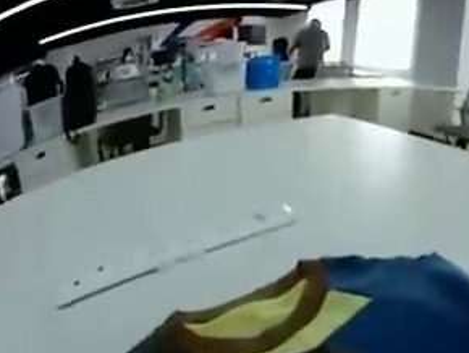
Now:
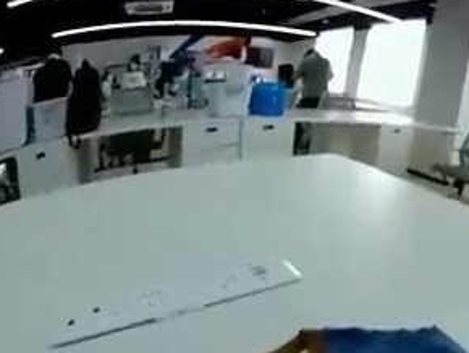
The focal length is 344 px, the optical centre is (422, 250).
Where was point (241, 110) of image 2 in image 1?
[238, 87]
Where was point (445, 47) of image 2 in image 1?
[439, 10]
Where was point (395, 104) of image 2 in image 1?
[392, 68]
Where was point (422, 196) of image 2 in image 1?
[423, 145]
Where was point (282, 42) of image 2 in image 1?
[273, 18]
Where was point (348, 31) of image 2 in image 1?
[340, 1]
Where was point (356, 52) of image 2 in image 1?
[350, 21]
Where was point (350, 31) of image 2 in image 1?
[341, 1]
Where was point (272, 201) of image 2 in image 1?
[272, 158]
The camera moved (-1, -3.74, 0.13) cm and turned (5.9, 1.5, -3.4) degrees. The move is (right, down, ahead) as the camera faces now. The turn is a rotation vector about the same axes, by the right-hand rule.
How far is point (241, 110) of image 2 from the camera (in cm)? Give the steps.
Same point in image 1: (238, 87)
Lens distortion: too large to triangulate
Estimated depth ≈ 196.4 cm
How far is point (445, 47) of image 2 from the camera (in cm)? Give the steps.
Same point in image 1: (439, 10)
Lens distortion: too large to triangulate
Estimated depth ≈ 374.1 cm
